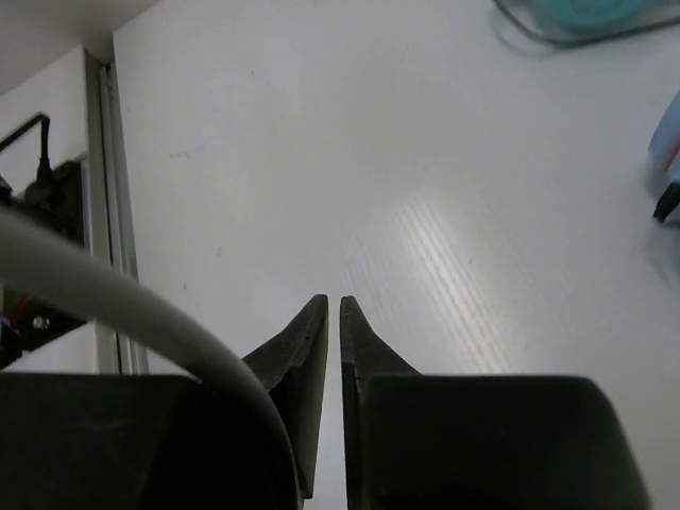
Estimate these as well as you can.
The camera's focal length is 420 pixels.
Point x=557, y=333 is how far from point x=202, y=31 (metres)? Around 0.472 metres
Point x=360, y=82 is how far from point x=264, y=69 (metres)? Around 0.111 metres
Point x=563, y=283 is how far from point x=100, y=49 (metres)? Around 0.616 metres
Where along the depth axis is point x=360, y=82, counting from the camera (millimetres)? Around 358 millimetres
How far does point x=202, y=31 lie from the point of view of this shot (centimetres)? Around 46.8 centimetres
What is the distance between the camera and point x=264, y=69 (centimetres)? Around 40.8 centimetres
